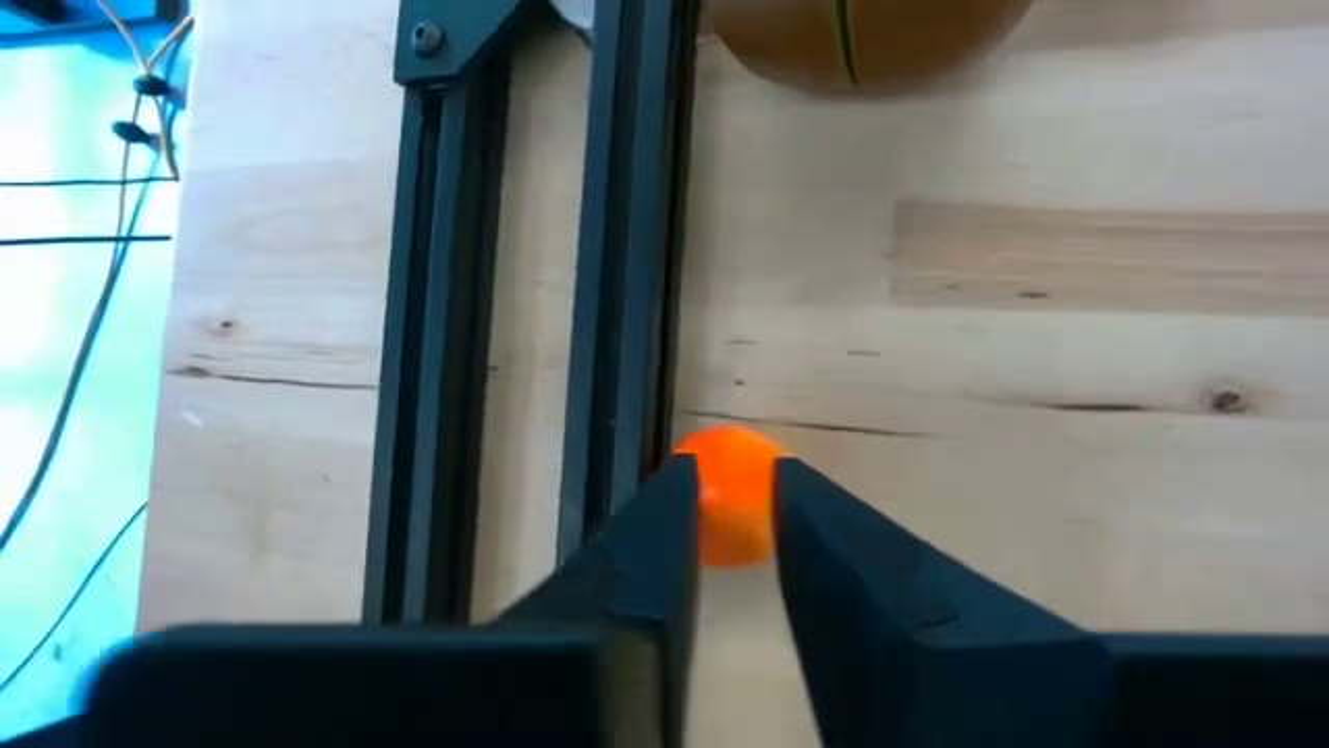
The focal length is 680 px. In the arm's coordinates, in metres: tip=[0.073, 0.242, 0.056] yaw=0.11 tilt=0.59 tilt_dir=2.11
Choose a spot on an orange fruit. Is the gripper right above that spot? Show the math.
Orange fruit: pixel (727, 462)
Where the gripper would land: (751, 497)
Gap right in the image ≈ -0.005 m
Gap up in the image ≈ 0.008 m
Image right, in the arm's axes = (cos(yaw), sin(yaw)) = (cos(0.11), sin(0.11)) = (0.994, 0.110)
Image up, in the arm's axes = (-sin(yaw), cos(yaw)) = (-0.110, 0.994)
Move = gap right × image right + gap up × image up = -0.005 × (0.994, 0.110) + 0.008 × (-0.110, 0.994) = (-0.006, 0.007) m
Goal = tip + move = (0.073, 0.242) + (-0.006, 0.007) = (0.067, 0.249) m
Distance to move = √((-0.006)² + 0.007²) = 0.009 m
Lined up (within 0.02 m)? 0.009 < 0.02, so yes
